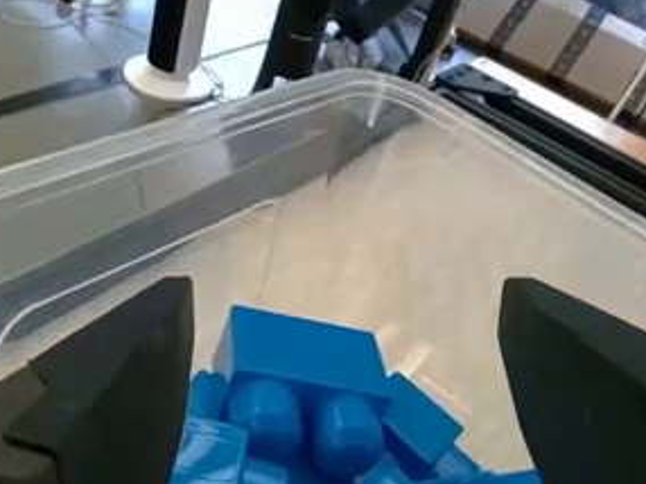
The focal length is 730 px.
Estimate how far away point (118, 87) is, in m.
2.257
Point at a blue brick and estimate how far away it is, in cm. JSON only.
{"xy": [312, 353], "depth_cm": 29.0}
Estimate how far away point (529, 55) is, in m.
3.157
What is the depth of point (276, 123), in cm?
27.1
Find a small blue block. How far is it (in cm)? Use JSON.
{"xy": [263, 408], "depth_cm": 26.5}
